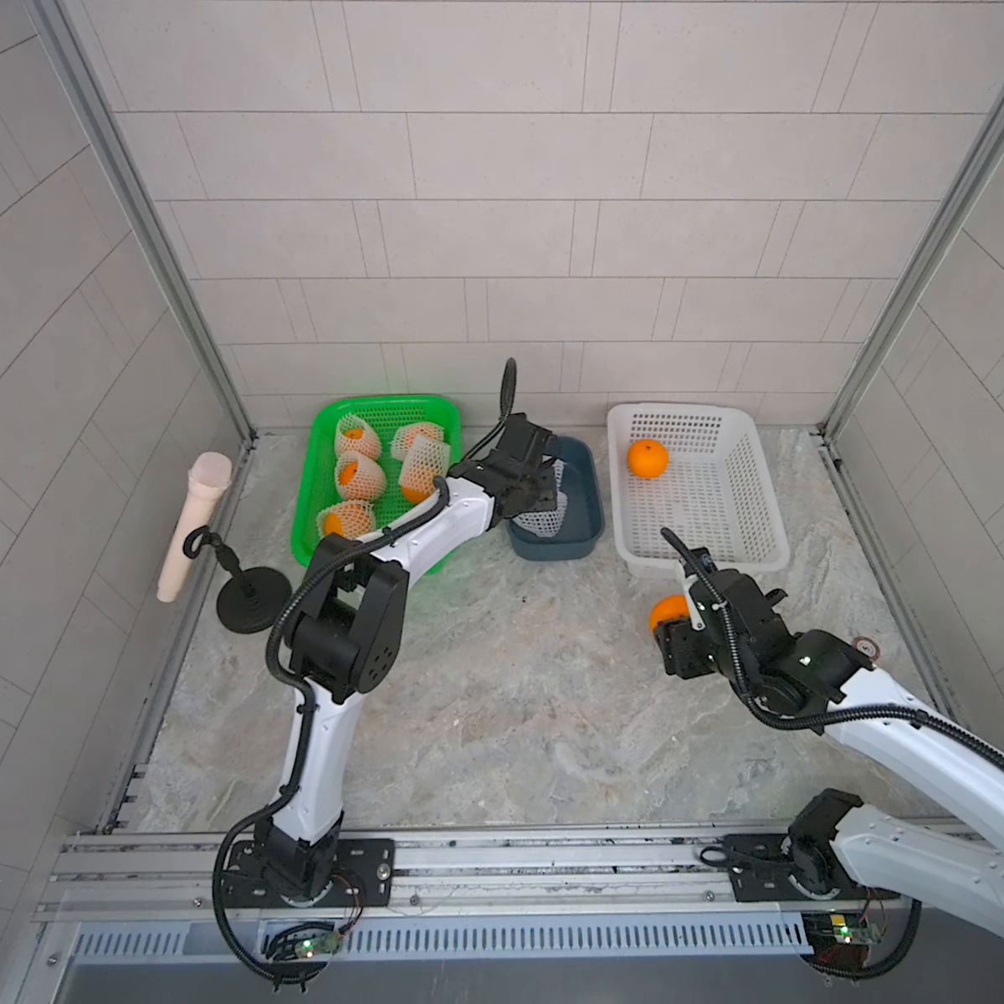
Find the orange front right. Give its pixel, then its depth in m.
(647, 458), 1.122 m
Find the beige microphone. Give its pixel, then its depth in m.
(209, 473), 0.763 m
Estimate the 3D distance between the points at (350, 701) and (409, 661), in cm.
35.2
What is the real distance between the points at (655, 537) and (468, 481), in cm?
46.5
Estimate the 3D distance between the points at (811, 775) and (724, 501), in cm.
45.7
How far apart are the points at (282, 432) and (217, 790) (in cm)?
66.8
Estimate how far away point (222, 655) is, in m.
0.915
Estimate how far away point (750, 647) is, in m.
0.602
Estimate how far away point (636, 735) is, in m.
0.854
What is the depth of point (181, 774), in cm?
81.4
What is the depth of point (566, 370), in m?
1.163
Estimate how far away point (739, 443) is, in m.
1.117
